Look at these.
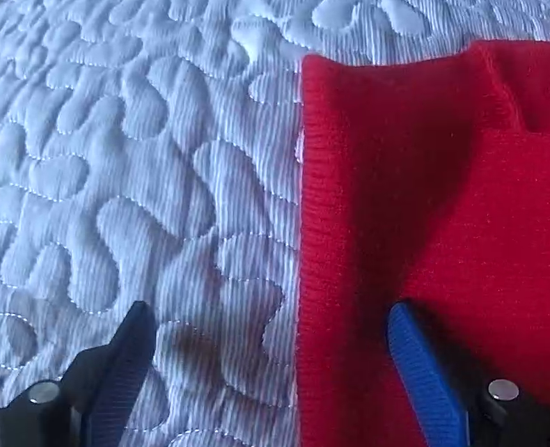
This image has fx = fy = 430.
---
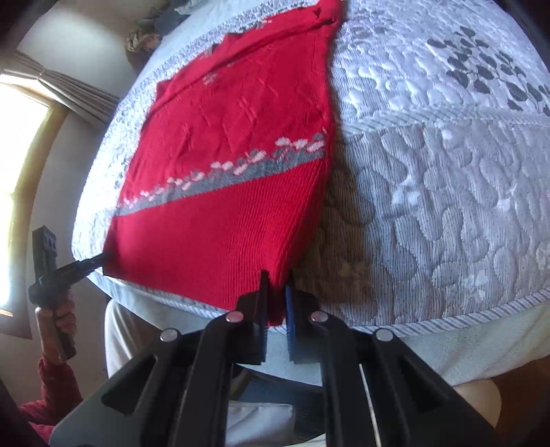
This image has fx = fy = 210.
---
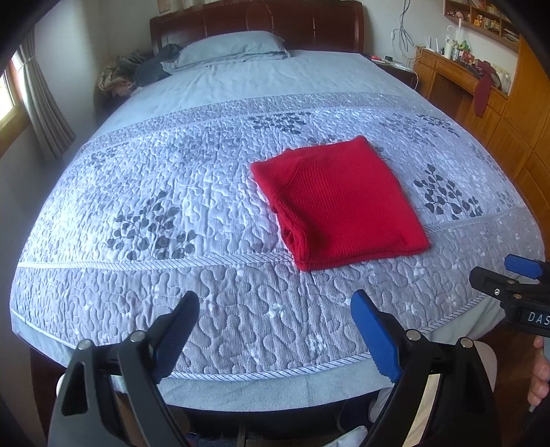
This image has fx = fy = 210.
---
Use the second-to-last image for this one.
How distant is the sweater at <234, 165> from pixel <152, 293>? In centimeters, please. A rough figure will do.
20 centimeters
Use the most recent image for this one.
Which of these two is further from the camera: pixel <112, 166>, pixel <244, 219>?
Pixel <112, 166>, it's more distant.
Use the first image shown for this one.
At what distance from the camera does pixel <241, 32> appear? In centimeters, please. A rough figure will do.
The camera is 17 centimeters from pixel <241, 32>.
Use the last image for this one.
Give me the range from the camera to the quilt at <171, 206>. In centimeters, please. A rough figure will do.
About 36 centimeters.
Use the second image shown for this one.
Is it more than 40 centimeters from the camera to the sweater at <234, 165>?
no
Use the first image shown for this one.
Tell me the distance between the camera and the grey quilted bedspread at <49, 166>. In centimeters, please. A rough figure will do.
I'd say 15 centimeters.
